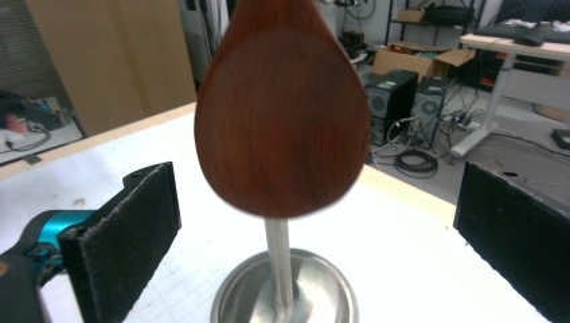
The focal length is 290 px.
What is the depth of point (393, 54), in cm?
250.9
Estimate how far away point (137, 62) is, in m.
1.804
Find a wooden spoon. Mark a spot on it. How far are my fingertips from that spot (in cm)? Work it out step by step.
Where the fingertips would meet: at (308, 178), depth ≈ 11.2 cm
Wooden spoon: at (281, 127), depth ≈ 12.3 cm
Forward = object depth - fingertip depth = 12.3 - 11.2 = 1.1 cm
Right of the fingertips ≈ -1.0 cm
Down from the fingertips ≈ -2.1 cm
Total distance = √(forward² + right² + down²) = √(1.1² + (-1.0)² + (-2.1)²) = 2.6 cm
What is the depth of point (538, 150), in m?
1.613
